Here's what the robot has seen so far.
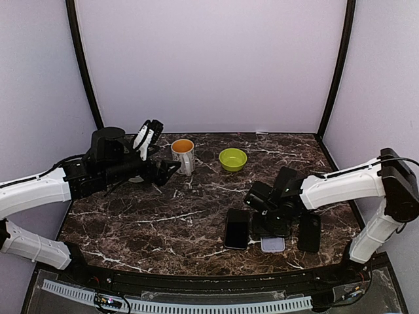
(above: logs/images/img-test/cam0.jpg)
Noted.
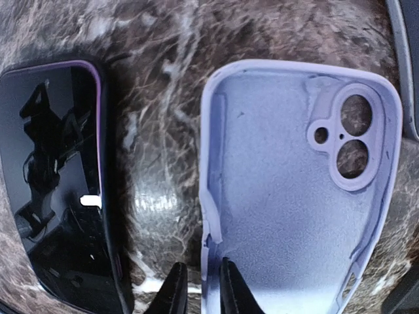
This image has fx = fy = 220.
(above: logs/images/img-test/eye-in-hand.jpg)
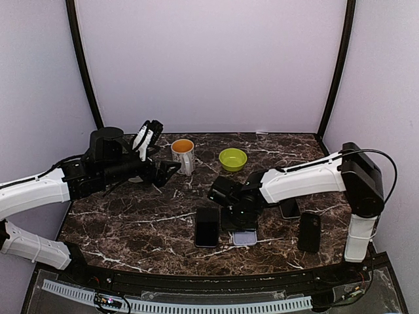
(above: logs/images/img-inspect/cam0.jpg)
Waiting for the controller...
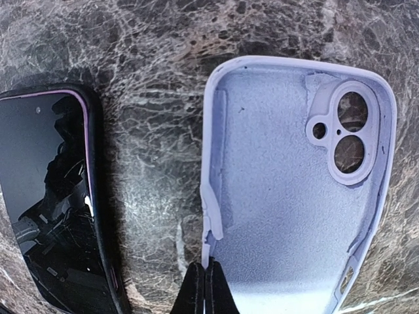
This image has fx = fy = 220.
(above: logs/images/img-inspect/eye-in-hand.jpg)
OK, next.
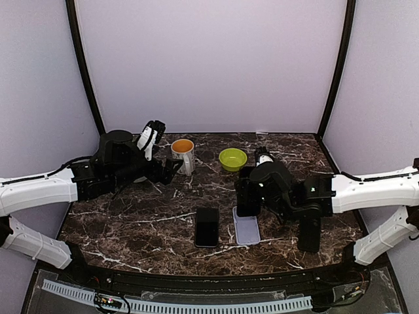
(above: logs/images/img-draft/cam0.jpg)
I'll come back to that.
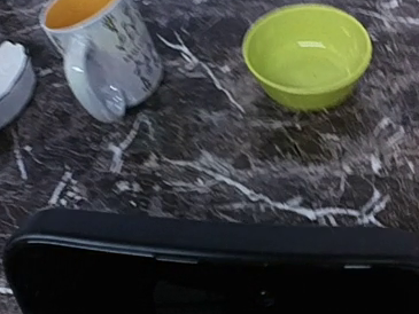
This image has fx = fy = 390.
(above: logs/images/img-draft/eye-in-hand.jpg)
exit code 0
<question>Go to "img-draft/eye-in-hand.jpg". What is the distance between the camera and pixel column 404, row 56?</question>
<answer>About 359 mm.</answer>
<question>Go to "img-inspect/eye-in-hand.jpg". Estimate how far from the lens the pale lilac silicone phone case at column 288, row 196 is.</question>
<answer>Looks like 86 mm.</answer>
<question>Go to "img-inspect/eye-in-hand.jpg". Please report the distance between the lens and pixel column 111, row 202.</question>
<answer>The camera is 99 mm from pixel column 111, row 202.</answer>
